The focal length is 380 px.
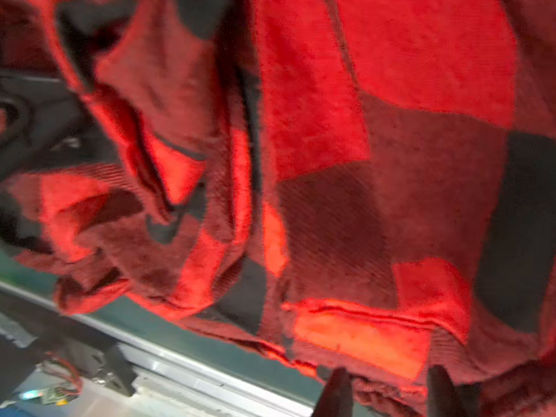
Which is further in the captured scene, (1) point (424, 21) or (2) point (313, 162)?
(2) point (313, 162)

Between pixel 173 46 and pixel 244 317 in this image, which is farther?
pixel 244 317

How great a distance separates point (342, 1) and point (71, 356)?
0.338m

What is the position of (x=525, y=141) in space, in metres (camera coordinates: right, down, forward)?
(0.052, -0.013, 0.070)

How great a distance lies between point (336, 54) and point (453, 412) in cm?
7.1

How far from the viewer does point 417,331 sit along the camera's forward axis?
108 millimetres

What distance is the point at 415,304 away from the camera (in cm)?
10.2

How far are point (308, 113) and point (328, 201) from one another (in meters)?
0.022

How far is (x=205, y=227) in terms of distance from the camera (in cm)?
13.7

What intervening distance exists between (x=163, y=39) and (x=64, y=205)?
4.02 inches

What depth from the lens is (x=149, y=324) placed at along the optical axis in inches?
10.48

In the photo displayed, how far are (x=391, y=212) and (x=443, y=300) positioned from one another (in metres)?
0.028

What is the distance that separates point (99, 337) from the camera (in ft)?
1.009

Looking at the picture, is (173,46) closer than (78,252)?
Yes

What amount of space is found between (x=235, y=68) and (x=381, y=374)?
9.9 cm

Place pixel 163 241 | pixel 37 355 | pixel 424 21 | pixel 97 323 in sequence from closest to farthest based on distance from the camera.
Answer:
pixel 424 21 → pixel 163 241 → pixel 97 323 → pixel 37 355

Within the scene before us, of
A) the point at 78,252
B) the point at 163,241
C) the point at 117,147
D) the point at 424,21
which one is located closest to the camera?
the point at 424,21

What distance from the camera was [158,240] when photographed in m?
0.153

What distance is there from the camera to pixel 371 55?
7.4 cm

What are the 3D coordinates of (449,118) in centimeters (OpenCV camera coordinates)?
(3.6, -1.8, 7.4)

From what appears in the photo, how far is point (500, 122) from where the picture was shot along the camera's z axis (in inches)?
2.77

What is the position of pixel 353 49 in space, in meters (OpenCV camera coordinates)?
(0.015, -0.031, 0.075)

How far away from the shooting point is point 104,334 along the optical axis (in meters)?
0.308
